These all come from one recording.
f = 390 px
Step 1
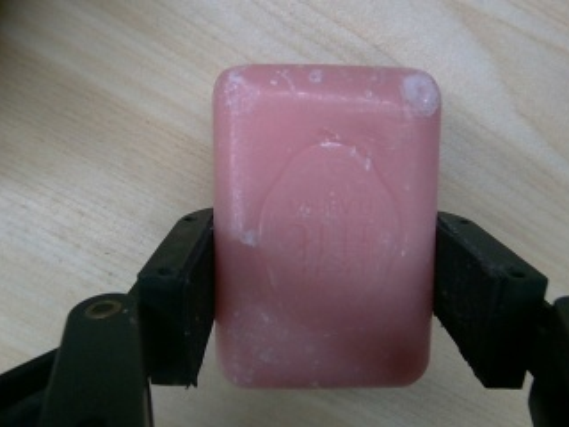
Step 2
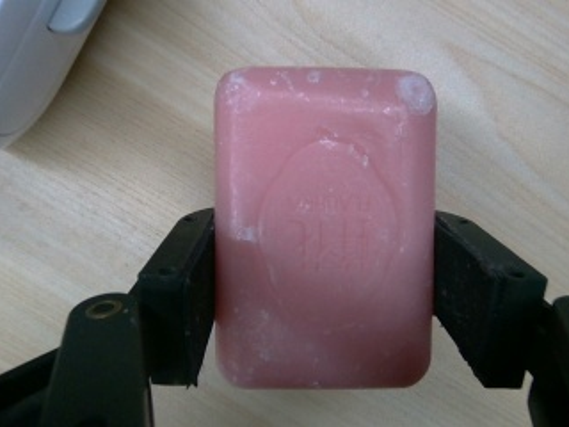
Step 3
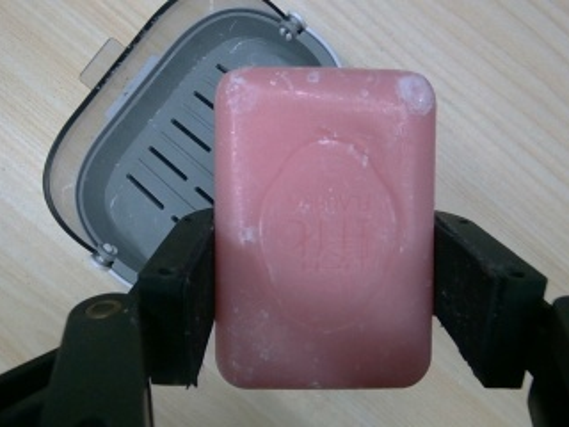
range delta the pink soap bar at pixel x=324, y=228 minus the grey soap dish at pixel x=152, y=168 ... -102 millimetres
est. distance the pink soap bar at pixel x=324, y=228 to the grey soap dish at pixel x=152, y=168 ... 127 millimetres
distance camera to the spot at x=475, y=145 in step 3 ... 206 millimetres
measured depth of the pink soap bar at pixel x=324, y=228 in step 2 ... 81 millimetres
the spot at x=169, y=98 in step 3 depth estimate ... 185 millimetres
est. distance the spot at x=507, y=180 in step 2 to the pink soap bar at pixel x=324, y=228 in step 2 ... 94 millimetres
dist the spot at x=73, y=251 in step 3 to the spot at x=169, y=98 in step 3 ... 98 millimetres
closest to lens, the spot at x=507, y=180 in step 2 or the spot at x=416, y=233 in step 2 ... the spot at x=416, y=233 in step 2
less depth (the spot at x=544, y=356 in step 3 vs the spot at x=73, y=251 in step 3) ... the spot at x=544, y=356 in step 3
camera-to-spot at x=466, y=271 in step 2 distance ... 77 millimetres
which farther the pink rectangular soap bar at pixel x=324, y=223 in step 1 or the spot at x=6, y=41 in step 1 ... the spot at x=6, y=41 in step 1
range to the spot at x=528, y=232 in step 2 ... 140 millimetres
